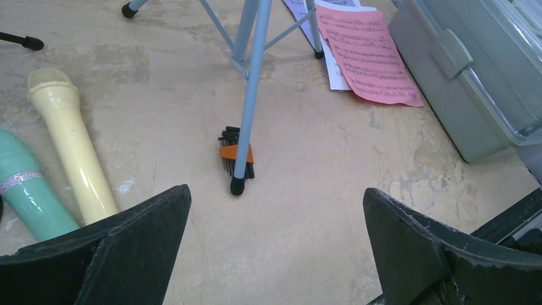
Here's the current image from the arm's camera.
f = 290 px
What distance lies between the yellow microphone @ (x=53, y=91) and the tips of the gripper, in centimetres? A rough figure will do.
It's 34 centimetres.
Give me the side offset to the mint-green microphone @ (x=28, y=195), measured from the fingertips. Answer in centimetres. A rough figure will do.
About 25 centimetres to the left.
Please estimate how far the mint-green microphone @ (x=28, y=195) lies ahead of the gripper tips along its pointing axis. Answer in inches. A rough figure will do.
Around 3 inches to go.
